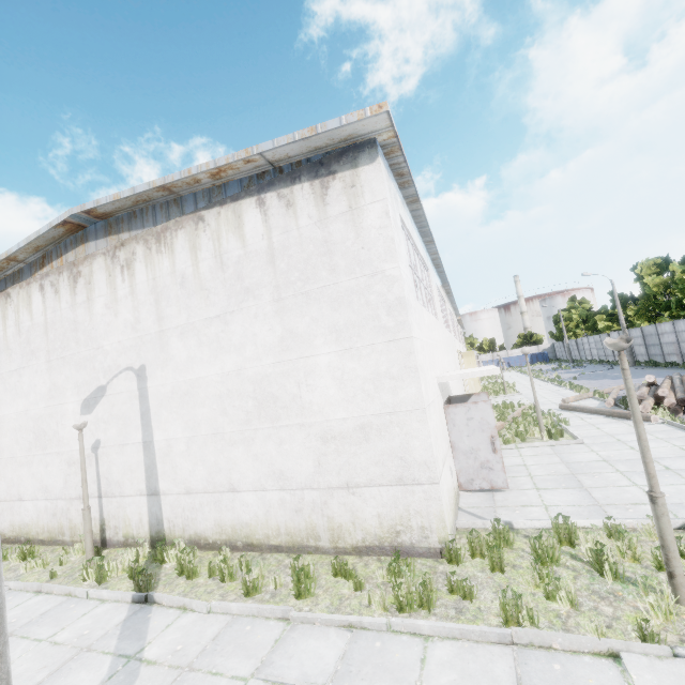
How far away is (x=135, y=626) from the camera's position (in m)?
5.50

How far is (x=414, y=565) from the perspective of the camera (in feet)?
17.8

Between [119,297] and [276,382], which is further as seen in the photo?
[119,297]

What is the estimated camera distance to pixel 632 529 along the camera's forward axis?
5.99 meters

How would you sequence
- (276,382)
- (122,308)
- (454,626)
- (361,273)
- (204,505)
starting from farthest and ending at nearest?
(122,308) > (204,505) > (276,382) > (361,273) > (454,626)

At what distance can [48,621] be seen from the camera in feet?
19.9

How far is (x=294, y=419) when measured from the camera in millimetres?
7180

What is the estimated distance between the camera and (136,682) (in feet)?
14.3

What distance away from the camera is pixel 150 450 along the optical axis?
860 cm

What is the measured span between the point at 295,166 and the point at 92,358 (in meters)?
7.59

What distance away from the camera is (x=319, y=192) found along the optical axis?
719cm

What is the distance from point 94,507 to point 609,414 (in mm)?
18643

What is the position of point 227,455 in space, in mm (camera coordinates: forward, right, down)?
(7758, -2606, 2558)

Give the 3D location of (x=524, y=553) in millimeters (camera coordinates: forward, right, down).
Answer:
(5773, 3076, 3563)

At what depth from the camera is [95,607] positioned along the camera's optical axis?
625cm

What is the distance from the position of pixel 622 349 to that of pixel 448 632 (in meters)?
4.24

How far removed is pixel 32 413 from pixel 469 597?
12.6 metres

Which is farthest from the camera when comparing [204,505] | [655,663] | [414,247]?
[414,247]

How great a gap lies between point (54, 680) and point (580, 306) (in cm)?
7123

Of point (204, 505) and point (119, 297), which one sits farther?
point (119, 297)

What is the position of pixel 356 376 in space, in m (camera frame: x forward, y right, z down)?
(6.73, 0.28, 0.66)

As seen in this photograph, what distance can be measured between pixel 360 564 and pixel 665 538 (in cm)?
450

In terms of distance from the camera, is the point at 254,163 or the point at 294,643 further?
the point at 254,163
